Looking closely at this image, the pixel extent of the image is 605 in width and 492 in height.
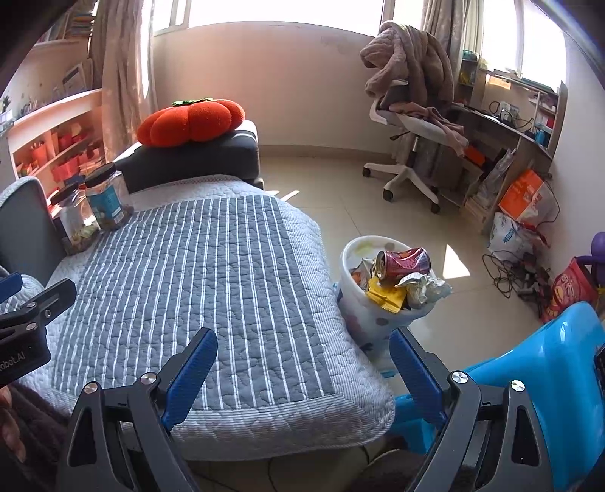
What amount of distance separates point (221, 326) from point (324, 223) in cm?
77.9

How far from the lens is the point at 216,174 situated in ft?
2.137

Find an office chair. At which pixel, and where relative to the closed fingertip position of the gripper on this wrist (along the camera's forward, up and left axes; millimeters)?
[411,125], offset (798, 744, -543)

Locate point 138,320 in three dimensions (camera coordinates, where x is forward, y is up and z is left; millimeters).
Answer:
(301, -88, 266)

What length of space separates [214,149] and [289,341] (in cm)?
59.9

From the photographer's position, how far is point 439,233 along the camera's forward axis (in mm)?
1075

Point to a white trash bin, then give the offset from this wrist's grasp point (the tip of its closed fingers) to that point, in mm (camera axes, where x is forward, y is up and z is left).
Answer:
[362,302], offset (204, -18, -86)

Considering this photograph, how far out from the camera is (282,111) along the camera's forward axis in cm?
139.7

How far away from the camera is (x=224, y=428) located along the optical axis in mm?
223

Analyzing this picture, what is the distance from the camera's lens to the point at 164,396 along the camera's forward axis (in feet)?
0.202

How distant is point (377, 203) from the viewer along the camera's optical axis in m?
1.210

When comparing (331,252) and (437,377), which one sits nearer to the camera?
(437,377)

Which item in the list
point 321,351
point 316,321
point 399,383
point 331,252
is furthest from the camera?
point 331,252

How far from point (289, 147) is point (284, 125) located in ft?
0.587

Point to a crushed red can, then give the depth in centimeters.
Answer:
(404,261), 35.1 centimeters

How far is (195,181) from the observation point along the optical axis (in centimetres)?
62.1

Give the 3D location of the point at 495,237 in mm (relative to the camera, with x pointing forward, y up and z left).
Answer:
(1002, 167, -1105)

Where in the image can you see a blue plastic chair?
(536, 378)

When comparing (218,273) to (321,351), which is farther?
(218,273)

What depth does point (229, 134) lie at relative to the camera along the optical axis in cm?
65.3

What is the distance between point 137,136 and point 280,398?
0.806m

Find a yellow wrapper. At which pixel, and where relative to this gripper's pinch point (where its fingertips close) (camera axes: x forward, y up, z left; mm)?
[385, 297], offset (191, -9, -117)
